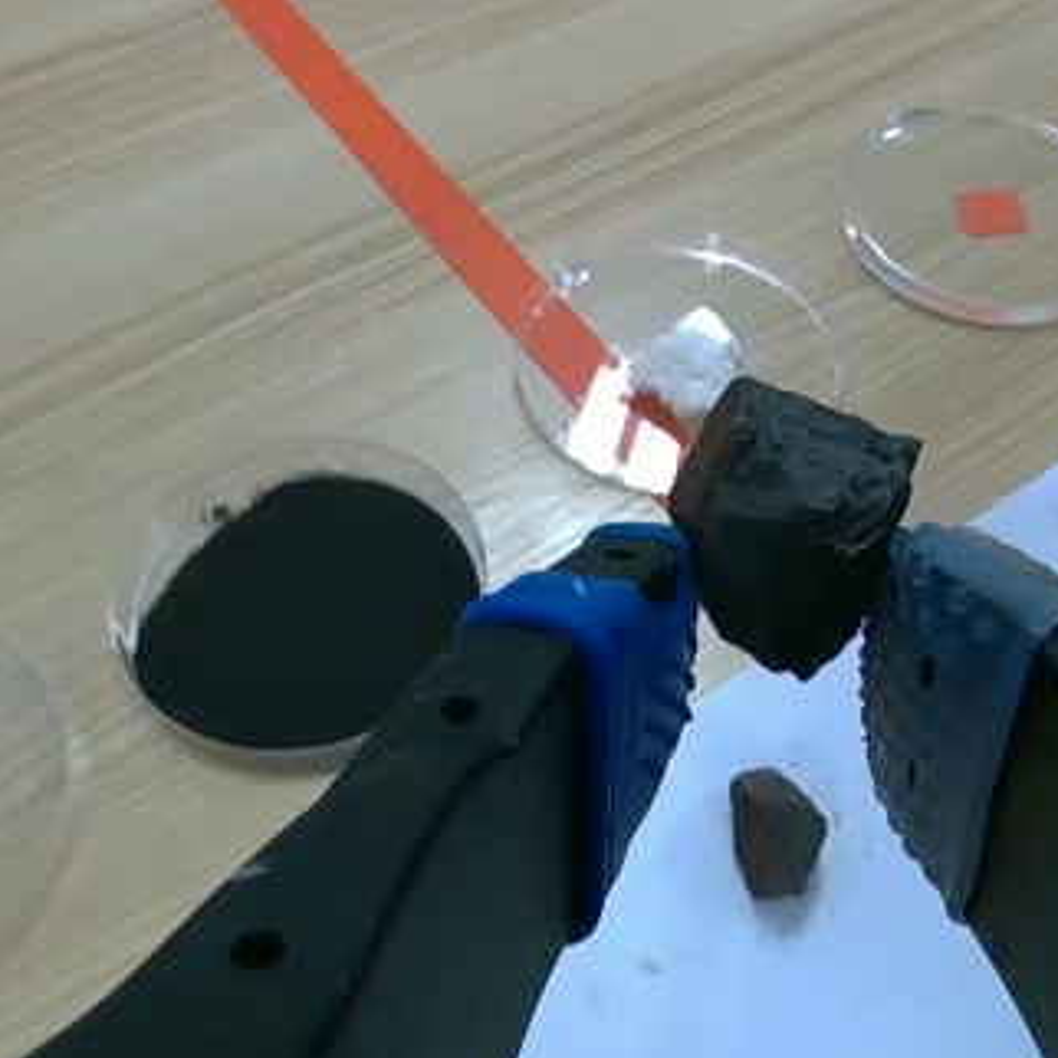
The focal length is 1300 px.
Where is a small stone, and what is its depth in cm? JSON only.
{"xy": [773, 829], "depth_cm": 26.6}
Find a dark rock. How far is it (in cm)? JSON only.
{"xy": [793, 524], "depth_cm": 13.3}
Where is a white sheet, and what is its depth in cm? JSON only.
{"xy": [704, 1026], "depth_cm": 26.1}
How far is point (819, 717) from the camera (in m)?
0.30
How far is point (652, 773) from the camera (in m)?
0.14
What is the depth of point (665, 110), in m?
0.41
